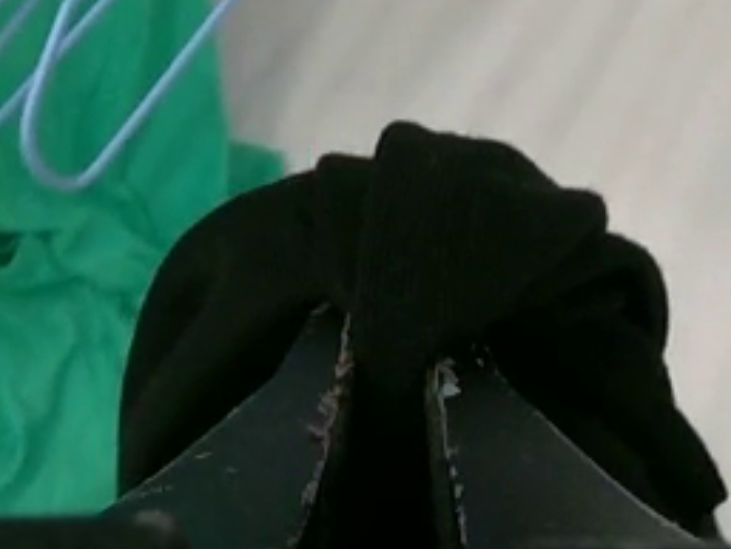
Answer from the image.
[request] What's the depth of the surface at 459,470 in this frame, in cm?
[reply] 8.8cm
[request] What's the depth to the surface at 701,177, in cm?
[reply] 64.2cm
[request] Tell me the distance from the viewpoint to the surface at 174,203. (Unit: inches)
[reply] 24.9in
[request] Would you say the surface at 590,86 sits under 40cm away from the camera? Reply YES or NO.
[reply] NO
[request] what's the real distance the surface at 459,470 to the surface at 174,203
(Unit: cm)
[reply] 55.9cm
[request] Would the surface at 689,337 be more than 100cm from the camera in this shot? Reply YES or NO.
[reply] NO
